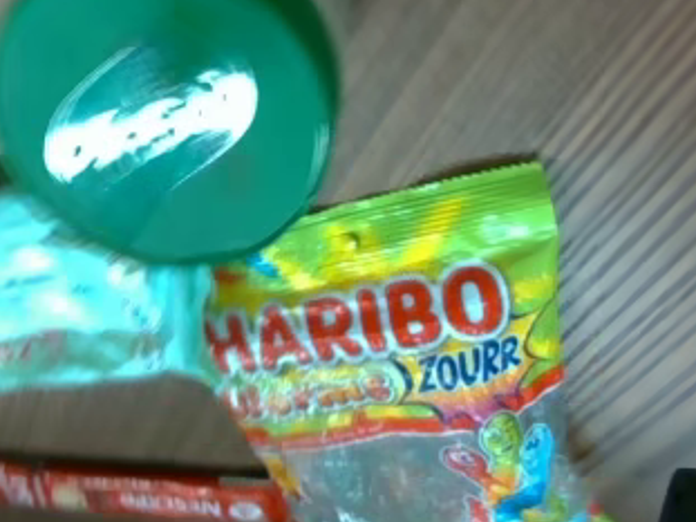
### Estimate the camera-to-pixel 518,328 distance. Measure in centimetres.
24.1

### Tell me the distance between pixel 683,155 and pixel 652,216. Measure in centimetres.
2.3

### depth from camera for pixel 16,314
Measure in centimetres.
24.8

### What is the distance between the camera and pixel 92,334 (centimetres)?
25.1

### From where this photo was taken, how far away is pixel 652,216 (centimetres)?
24.0

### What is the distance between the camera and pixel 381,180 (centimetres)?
23.6

